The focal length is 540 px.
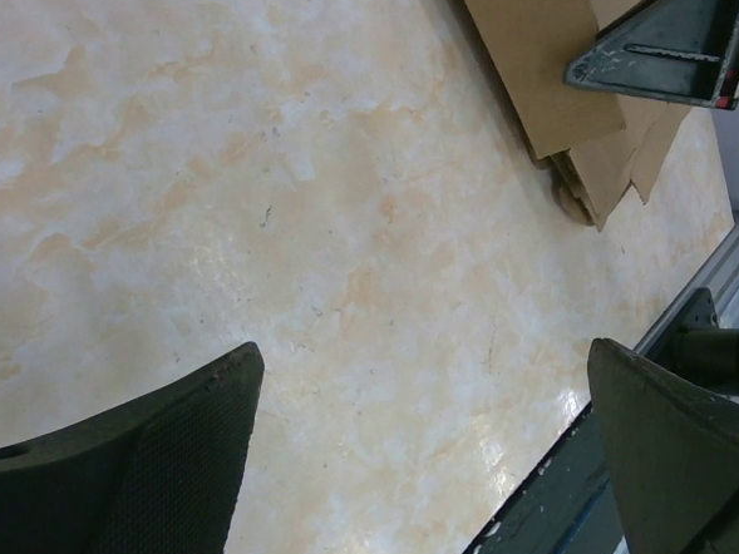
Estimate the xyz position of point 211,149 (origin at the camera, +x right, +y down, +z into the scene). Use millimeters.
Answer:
(-68, -55, 244)

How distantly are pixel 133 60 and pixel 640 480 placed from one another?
0.761 ft

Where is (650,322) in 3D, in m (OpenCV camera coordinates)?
(0.265, 0.043, 0.484)

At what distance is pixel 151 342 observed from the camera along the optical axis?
22.6 cm

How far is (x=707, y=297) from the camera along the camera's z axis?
0.54 meters

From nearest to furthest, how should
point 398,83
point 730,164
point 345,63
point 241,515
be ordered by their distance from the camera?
point 241,515
point 345,63
point 398,83
point 730,164

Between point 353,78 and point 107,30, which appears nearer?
point 107,30

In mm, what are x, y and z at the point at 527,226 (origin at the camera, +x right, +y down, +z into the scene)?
(113, -36, 376)

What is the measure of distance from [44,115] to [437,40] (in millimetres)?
219

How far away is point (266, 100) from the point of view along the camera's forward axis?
261 mm

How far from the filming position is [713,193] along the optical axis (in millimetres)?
597

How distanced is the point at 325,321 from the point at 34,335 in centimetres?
12.0

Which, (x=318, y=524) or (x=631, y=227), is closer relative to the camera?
(x=318, y=524)

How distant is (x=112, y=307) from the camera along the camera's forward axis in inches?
8.58

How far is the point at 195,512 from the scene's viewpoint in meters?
0.11

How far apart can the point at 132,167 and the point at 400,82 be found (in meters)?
0.16

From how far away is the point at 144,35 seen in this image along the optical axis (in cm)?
23.1

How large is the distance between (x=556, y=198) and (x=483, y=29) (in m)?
0.14

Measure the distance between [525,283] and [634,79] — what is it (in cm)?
14.8

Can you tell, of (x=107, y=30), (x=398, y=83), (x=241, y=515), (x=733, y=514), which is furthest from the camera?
(x=398, y=83)

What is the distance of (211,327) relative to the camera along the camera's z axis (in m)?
0.24

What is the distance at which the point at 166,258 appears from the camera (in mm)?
231

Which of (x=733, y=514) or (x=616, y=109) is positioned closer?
(x=733, y=514)
